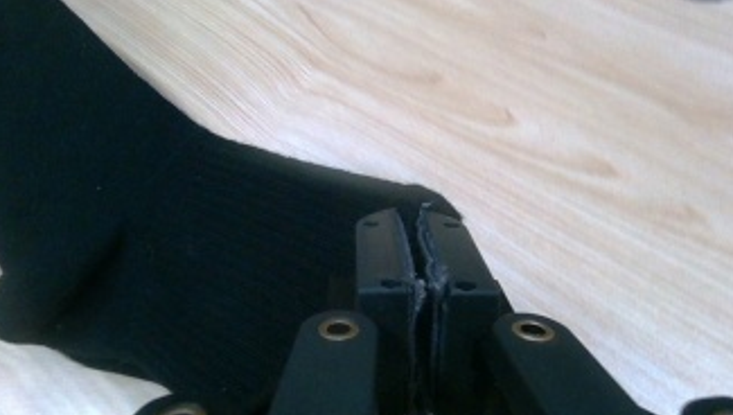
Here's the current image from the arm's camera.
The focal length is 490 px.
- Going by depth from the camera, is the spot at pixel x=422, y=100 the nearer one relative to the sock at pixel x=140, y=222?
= no
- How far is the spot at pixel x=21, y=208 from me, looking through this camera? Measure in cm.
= 19.5
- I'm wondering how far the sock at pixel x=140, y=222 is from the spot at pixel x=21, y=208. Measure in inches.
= 2.0
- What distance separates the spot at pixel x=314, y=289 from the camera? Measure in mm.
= 166
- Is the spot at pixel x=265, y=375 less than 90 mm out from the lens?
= no
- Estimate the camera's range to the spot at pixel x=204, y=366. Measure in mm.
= 157
